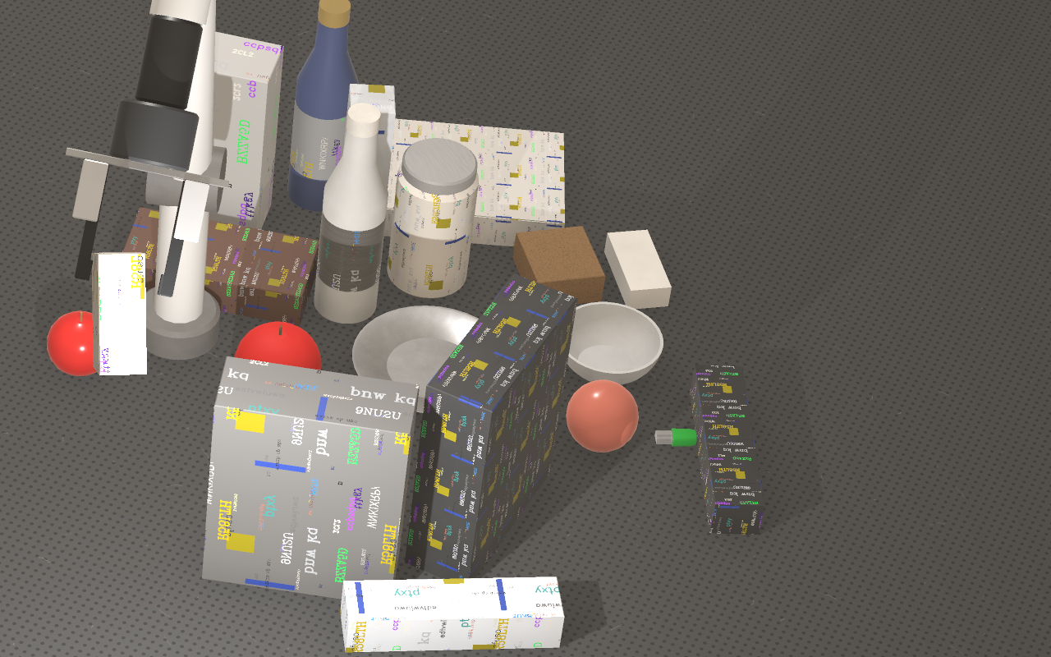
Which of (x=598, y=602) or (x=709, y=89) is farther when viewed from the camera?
(x=709, y=89)

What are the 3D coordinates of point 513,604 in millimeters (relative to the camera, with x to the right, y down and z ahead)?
(-10, 239, 3094)

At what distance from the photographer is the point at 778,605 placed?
10.453 feet

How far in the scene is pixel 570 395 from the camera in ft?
11.039

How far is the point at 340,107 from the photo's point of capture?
3.445 metres

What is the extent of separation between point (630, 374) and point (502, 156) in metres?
0.333

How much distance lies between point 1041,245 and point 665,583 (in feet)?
2.150

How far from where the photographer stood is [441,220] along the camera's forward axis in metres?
3.375

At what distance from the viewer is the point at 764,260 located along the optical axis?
3545 mm

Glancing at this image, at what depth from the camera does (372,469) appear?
3.026m

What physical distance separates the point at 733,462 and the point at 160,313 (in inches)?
21.66

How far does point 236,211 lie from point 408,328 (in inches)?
8.32

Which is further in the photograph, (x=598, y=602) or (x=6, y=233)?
(x=6, y=233)

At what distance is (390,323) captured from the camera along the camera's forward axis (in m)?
3.394

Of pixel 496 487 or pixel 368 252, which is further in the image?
pixel 368 252

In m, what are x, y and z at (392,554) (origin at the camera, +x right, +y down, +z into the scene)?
(-0.114, 0.195, 3.090)

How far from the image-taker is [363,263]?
11.022 feet
